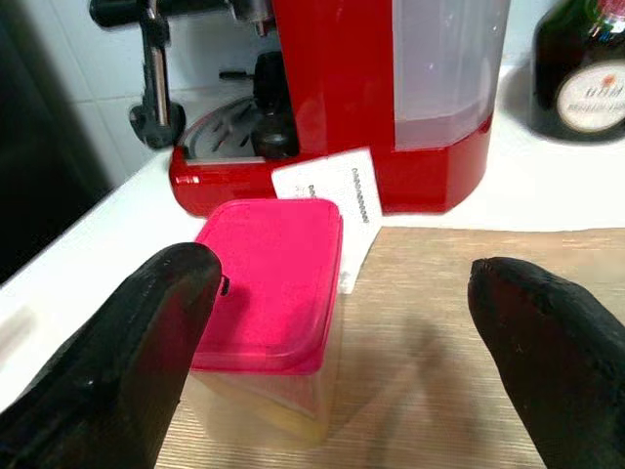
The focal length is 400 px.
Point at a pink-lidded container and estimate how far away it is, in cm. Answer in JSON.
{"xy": [259, 390], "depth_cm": 13.2}
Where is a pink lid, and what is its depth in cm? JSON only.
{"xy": [276, 248], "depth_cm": 15.7}
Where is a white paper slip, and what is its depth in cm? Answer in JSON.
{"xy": [342, 178], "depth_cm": 26.6}
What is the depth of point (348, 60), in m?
0.23
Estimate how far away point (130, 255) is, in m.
0.29
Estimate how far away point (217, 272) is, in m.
0.10
